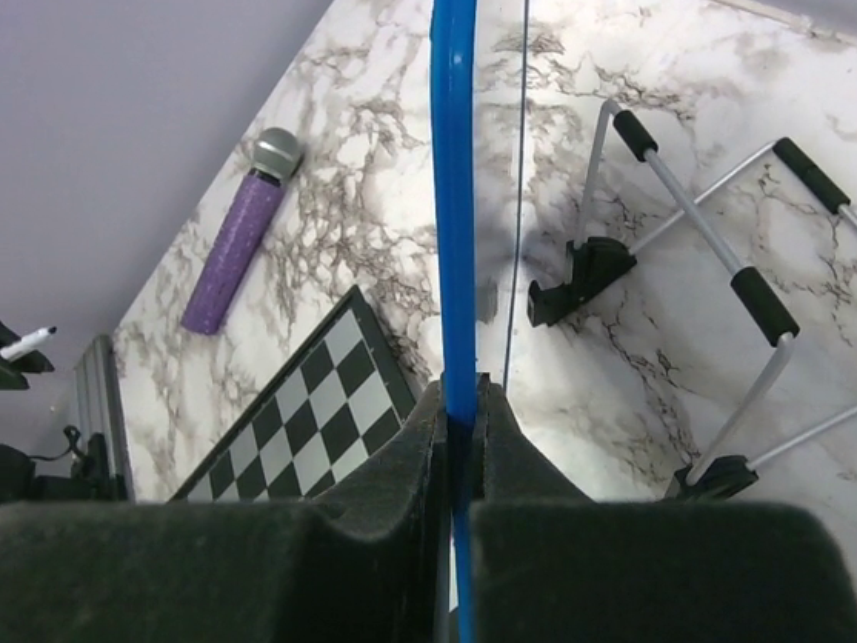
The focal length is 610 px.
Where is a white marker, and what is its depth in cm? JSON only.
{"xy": [25, 345], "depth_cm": 37.6}
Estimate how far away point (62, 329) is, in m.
0.866
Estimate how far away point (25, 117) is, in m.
0.704
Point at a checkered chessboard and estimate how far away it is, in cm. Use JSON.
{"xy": [340, 399], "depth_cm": 46.7}
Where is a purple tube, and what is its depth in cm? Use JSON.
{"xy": [259, 196], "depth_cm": 65.1}
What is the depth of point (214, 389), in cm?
63.6
